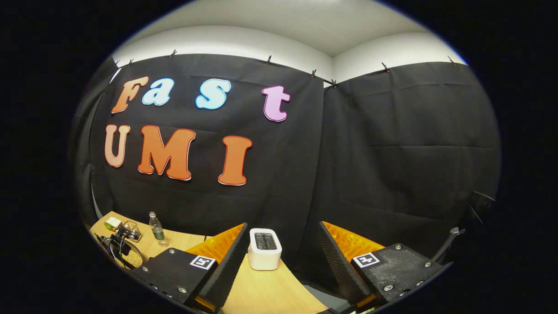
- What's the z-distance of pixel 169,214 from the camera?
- 55.2 cm
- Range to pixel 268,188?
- 74.0 cm
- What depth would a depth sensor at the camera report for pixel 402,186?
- 45.3 cm
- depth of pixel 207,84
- 61.3 cm
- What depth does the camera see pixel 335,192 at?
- 73.3 cm
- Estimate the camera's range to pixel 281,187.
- 76.7 cm
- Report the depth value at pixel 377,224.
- 49.4 cm
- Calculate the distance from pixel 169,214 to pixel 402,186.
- 114.8 cm
